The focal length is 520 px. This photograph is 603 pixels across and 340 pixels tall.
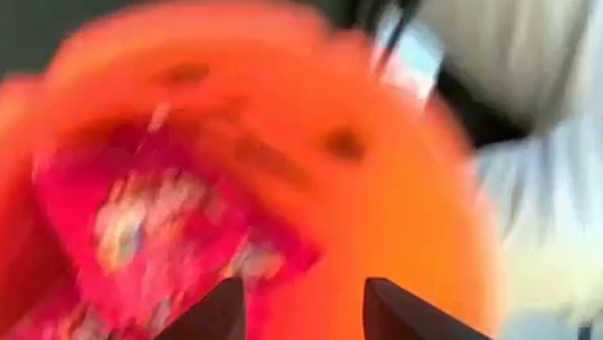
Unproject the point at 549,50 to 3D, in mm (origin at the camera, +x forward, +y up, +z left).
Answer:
(649, 138, -286)

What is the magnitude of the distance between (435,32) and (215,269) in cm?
58.0

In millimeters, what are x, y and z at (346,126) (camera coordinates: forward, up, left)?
(189, 15, -15)

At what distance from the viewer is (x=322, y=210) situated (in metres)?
0.224

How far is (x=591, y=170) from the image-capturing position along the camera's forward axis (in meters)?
0.597

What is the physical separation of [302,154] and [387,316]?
132mm

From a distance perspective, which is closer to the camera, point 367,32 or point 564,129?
point 367,32

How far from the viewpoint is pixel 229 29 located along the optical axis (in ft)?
0.451

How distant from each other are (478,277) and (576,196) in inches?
18.20

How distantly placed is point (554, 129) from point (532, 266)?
16.8 cm

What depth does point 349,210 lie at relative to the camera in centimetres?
21.7

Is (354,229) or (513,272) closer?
(354,229)

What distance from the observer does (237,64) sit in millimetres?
163

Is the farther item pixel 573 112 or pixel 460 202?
pixel 573 112

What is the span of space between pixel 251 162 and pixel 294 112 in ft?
0.129

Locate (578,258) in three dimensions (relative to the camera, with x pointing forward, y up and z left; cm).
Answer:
(57.8, -9.5, -29.2)

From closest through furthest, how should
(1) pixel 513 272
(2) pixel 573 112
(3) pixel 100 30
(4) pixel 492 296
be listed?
(4) pixel 492 296, (3) pixel 100 30, (1) pixel 513 272, (2) pixel 573 112

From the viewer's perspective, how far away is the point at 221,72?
0.552ft

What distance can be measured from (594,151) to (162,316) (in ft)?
1.841

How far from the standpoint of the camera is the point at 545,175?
0.593 meters

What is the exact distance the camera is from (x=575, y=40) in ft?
2.099

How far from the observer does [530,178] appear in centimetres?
59.2

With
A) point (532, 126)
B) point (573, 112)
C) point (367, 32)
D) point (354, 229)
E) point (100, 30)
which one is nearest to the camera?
point (354, 229)
